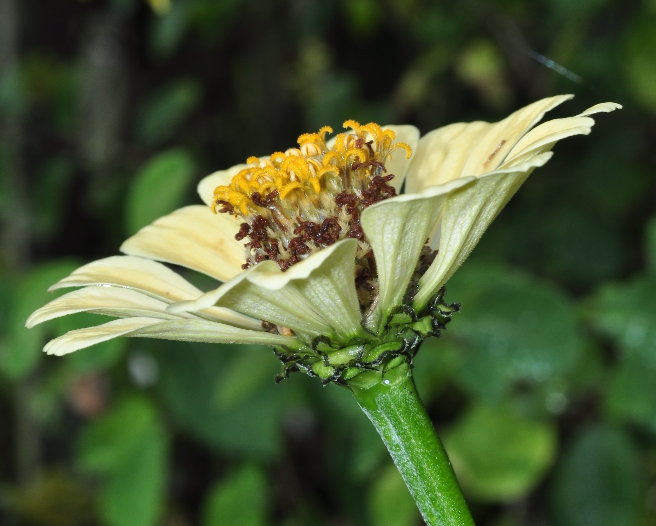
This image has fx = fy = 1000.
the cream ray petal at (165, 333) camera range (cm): 9
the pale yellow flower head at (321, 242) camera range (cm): 10
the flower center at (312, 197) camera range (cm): 10
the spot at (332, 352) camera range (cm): 9
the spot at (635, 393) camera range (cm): 15
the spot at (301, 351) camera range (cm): 10
